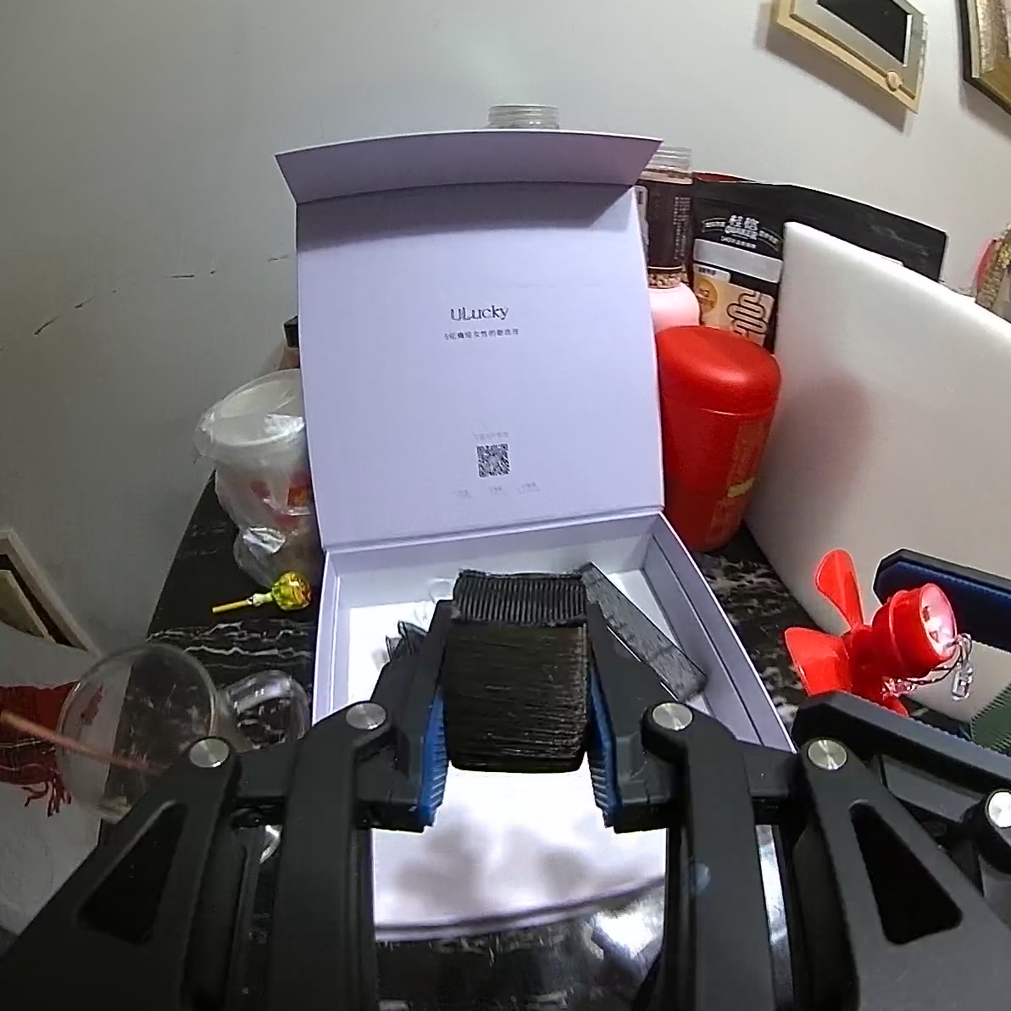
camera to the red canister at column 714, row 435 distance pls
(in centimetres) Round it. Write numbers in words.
Thirty-two centimetres
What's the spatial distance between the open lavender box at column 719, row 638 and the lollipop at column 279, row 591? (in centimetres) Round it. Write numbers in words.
Twenty-nine centimetres
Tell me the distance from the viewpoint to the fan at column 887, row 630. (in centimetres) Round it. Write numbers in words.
Eight centimetres
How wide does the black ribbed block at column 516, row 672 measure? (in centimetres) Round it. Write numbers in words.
Three centimetres
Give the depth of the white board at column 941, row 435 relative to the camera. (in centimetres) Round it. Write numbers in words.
Twenty-one centimetres
